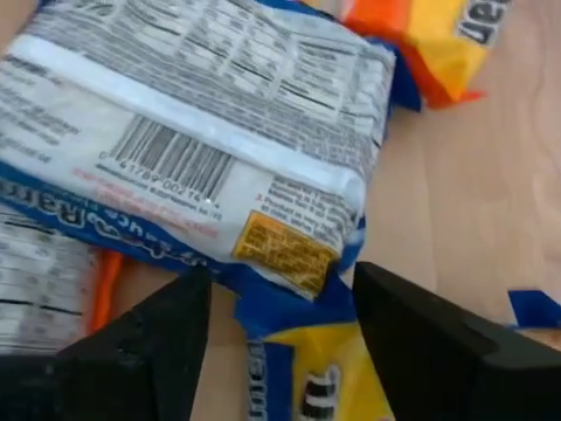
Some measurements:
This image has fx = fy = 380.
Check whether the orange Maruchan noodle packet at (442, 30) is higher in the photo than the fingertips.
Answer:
Yes.
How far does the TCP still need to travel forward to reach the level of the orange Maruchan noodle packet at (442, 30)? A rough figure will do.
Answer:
2 in.
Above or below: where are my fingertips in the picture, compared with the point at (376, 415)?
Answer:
Above.
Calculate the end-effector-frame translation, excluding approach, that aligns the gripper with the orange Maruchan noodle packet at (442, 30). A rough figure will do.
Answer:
Right by 2 in, up by 3 in.
